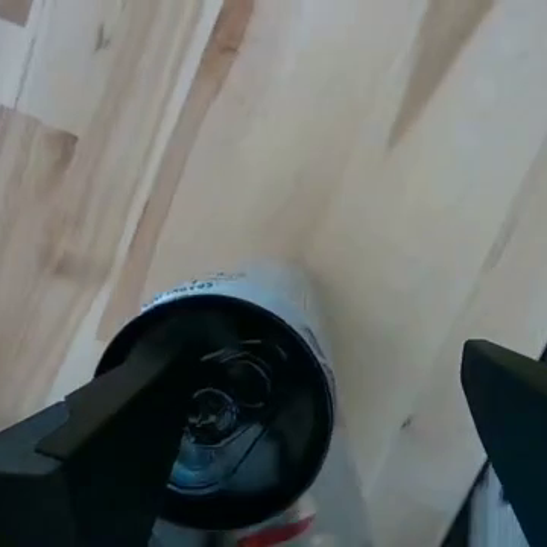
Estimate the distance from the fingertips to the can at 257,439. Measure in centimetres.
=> Roughly 2.6 centimetres.
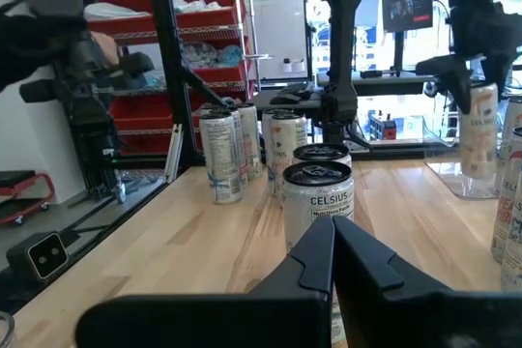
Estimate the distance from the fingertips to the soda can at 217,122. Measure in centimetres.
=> Roughly 44.5 centimetres.
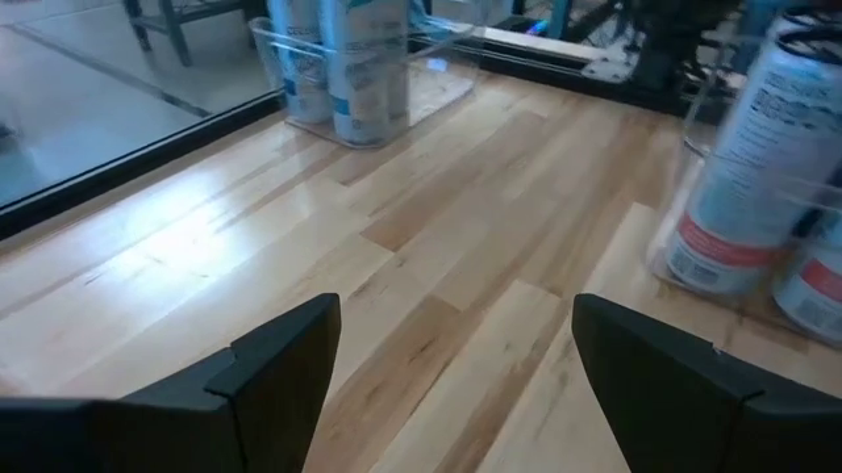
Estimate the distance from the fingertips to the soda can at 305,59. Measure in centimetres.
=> Roughly 40.5 centimetres.
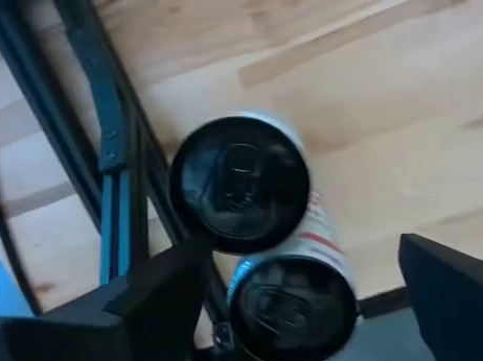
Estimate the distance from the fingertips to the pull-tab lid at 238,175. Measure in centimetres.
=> Roughly 4.1 centimetres.
